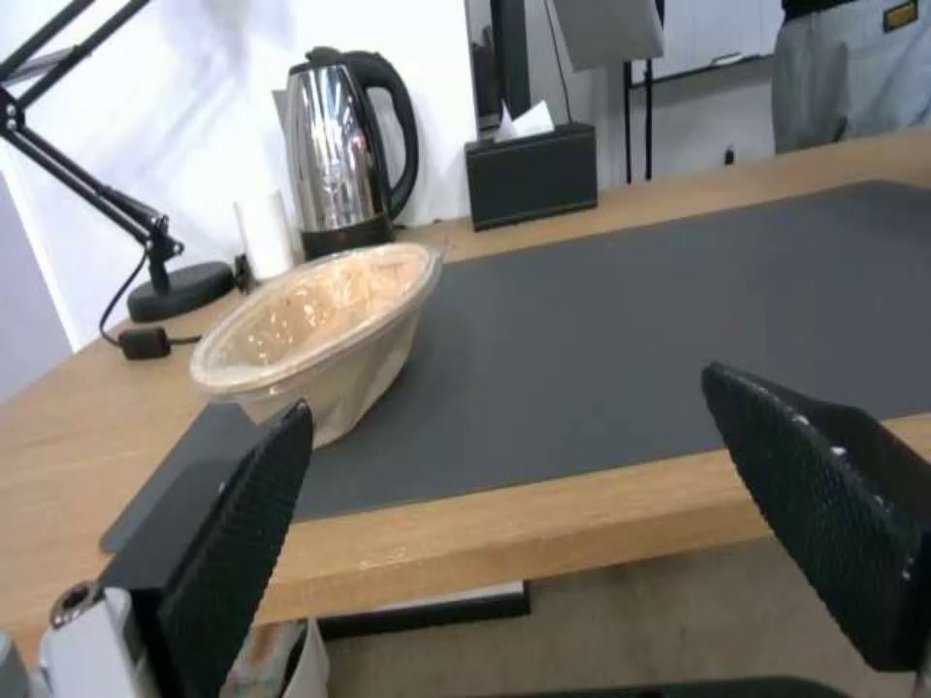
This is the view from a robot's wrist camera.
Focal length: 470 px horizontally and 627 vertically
front-most of the kettle, the tan bowl:
the tan bowl
width of the tan bowl:
12.5 cm
Euclidean distance the tan bowl at column 335, row 318 to the kettle at column 347, row 205:
34.4 cm
